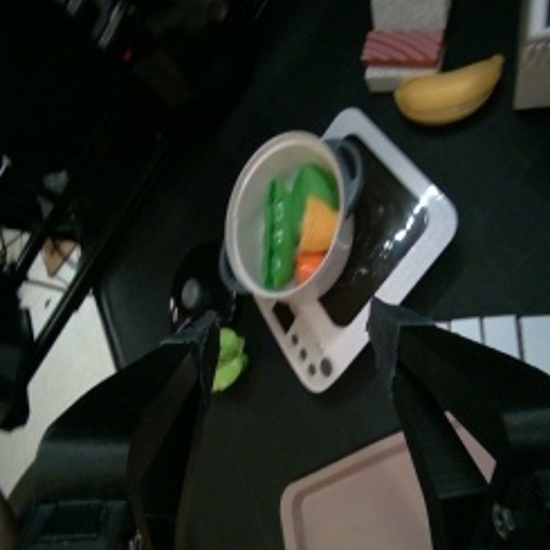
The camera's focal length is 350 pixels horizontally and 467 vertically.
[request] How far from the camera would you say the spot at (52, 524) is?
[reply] 2.7 inches
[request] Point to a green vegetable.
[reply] (286, 221)
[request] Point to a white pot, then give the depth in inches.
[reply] (299, 203), 12.5 inches
